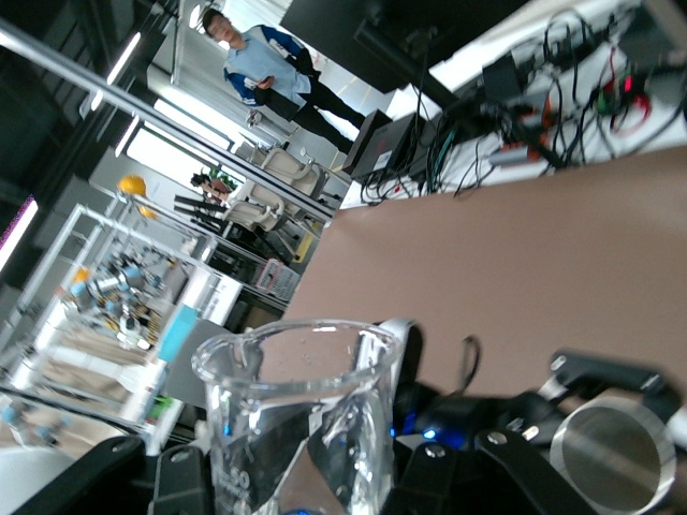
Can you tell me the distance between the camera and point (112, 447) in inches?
3.92

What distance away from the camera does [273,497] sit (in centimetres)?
9.2

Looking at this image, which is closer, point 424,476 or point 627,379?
point 424,476

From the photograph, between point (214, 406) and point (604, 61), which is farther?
point (604, 61)

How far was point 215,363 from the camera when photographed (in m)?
0.110

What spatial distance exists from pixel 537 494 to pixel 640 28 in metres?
0.622

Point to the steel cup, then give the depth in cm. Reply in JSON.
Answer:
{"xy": [609, 447], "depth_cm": 27.1}

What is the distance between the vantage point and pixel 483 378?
0.571 metres

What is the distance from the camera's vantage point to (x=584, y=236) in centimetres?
53.6

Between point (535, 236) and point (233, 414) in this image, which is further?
point (535, 236)

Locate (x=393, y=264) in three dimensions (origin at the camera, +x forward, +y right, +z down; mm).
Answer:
(925, 105, 12)

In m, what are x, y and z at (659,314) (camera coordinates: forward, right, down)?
(0.417, 0.318, 0.057)

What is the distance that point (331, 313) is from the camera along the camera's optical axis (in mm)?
1078

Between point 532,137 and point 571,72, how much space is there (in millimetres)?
176

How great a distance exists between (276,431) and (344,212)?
126.7 centimetres

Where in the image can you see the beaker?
(295, 420)

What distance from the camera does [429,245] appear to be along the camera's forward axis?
0.835m

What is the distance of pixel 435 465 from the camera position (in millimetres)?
104

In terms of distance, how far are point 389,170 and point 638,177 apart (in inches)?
26.24
